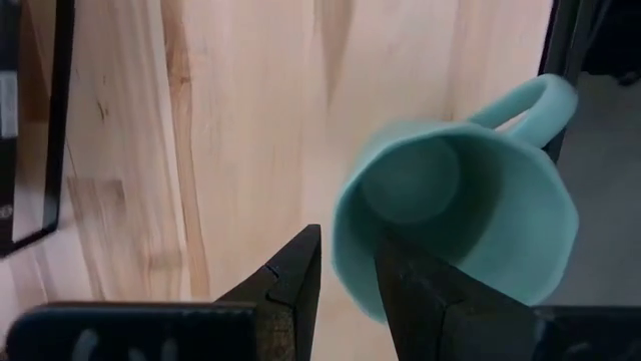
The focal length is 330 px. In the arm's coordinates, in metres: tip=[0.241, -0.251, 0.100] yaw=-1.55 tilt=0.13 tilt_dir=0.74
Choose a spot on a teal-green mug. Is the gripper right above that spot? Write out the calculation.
Teal-green mug: pixel (456, 205)
Spot straight below the gripper: (352, 216)
Error right in the image ≈ 0.065 m
Error up in the image ≈ -0.018 m (as if seen from straight overhead; perspective puts the point's pixel above the landing spot)
Image right, in the arm's axes = (cos(yaw), sin(yaw)) = (cos(-1.55), sin(-1.55)) = (0.021, -1.000)
Image up, in the arm's axes = (-sin(yaw), cos(yaw)) = (1.000, 0.021)
Move = error right · image right + error up · image up = 0.065 · (0.021, -1.000) + (-0.018) · (1.000, 0.021) = (-0.017, -0.065) m
New position = tip + move = (0.241, -0.251) + (-0.017, -0.065) = (0.224, -0.316) m
Length of the move = √((-0.017)² + (-0.065)²) = 0.067 m
Lined up (within 0.02 m)? 0.067 ≥ 0.02, so no
